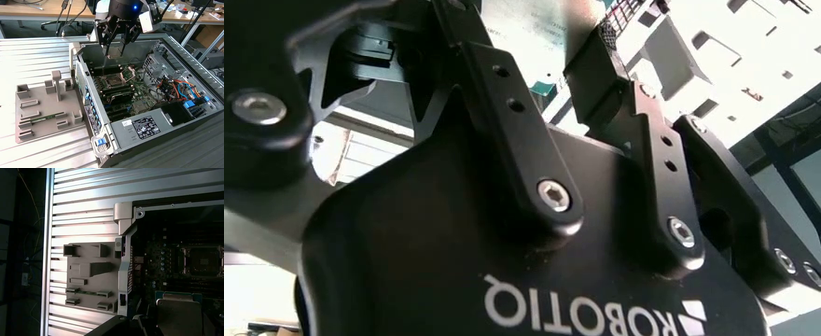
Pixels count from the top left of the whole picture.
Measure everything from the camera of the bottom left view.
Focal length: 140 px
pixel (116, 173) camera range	382 millimeters.
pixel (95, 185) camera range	393 millimeters.
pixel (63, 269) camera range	435 millimeters.
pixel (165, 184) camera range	361 millimeters.
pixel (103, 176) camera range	390 millimeters.
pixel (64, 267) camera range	433 millimeters.
